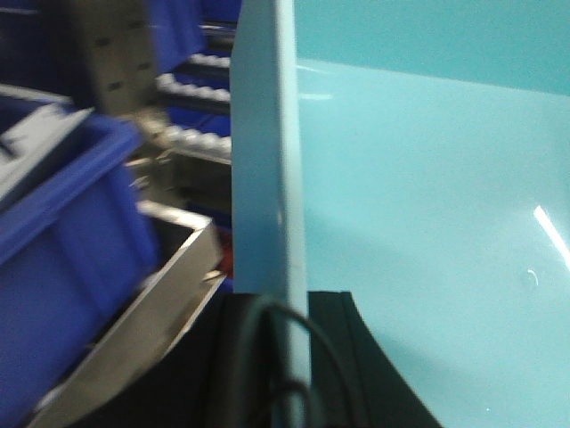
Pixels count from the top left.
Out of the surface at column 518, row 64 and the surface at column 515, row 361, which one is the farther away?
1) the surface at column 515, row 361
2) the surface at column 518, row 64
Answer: 2
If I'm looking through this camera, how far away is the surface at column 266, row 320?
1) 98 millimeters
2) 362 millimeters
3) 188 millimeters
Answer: 1
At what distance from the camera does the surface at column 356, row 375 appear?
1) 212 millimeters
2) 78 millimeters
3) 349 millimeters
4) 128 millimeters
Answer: 2
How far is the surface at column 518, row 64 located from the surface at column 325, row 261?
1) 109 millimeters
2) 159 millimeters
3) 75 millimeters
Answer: 2
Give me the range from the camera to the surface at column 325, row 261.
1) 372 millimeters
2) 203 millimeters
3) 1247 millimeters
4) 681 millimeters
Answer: 2
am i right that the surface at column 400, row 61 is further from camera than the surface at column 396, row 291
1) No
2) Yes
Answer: 2
